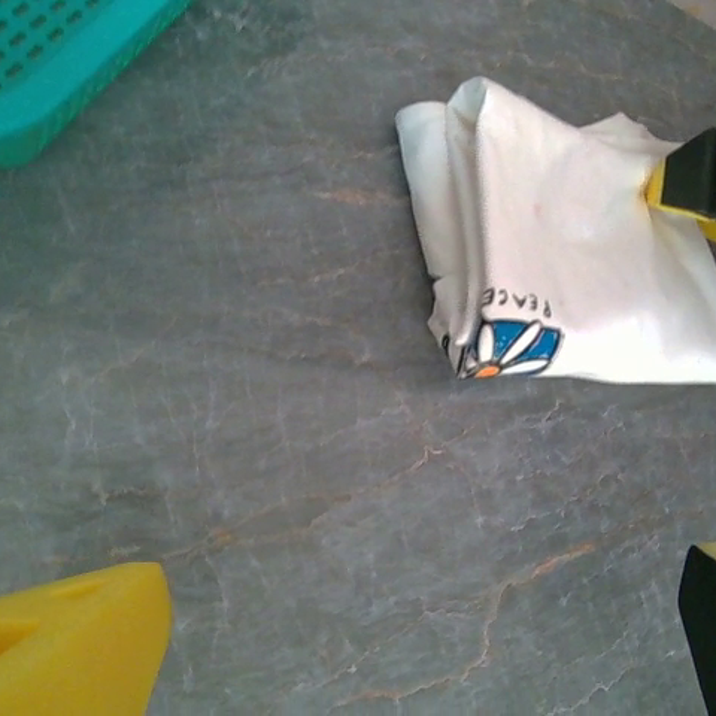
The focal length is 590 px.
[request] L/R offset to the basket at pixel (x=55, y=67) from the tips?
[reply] 0.128 m to the left
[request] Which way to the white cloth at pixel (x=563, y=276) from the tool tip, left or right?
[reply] right
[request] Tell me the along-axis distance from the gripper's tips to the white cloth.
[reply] 0.274 m
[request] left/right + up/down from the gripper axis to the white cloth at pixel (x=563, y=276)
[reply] 0.084 m to the right; 0.038 m down
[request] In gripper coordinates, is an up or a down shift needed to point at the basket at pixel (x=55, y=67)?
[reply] up
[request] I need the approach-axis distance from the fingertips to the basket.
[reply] 0.154 m
